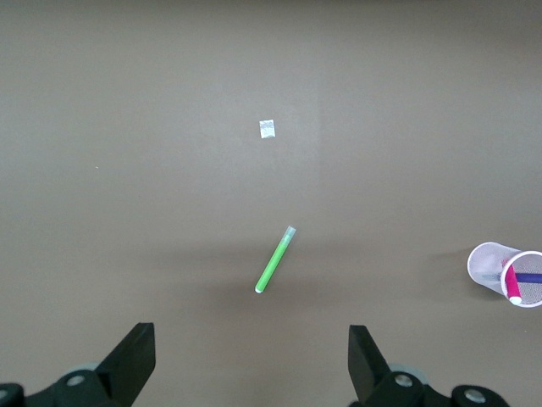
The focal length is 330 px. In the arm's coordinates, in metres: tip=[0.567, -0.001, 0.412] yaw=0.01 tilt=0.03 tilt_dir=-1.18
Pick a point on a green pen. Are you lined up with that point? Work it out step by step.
Green pen: pixel (266, 275)
Spot straight below the gripper: (265, 215)
Error right in the picture ≈ -0.001 m
Error up in the picture ≈ -0.107 m
Picture right, in the arm's axes = (cos(yaw), sin(yaw)) = (cos(0.01), sin(0.01)) = (1.000, 0.010)
Picture up, in the arm's axes = (-sin(yaw), cos(yaw)) = (-0.010, 1.000)
Move = error right * picture right + error up * picture up = -0.001 * (1.000, 0.010) + (-0.107) * (-0.010, 1.000) = (0.000, -0.107) m
Target = tip + move = (0.567, -0.001) + (0.000, -0.107) = (0.567, -0.108) m
Distance to move = sqrt(0.000^2 + (-0.107)^2) = 0.107 m
Lined up (within 0.02 m)? 0.107 >= 0.02, so no
